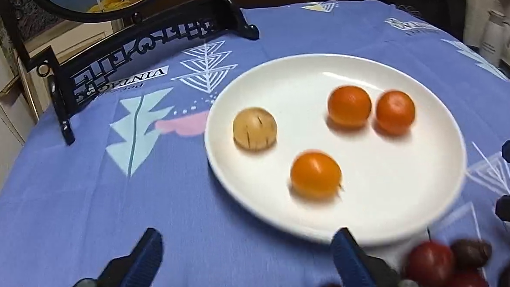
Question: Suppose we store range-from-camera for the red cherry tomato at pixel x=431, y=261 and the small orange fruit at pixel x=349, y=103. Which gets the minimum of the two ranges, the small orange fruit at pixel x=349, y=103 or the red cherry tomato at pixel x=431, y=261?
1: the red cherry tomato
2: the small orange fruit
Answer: 1

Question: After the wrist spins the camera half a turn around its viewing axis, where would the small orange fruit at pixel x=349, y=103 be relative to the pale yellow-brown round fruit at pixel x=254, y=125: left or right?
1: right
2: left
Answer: 2

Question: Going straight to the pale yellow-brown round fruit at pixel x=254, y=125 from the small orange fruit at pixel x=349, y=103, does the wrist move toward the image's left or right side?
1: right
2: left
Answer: 2

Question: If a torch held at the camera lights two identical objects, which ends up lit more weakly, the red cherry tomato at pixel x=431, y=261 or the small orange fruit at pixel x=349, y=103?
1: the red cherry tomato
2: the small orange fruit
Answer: 2

